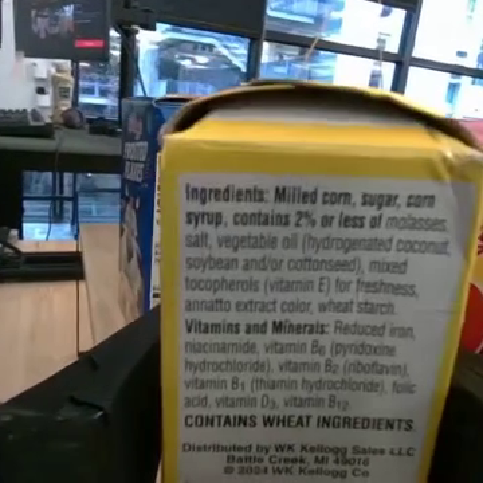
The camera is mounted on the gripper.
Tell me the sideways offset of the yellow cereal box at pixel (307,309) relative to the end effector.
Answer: right: 0.1 centimeters
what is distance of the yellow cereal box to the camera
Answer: 6.2 centimeters
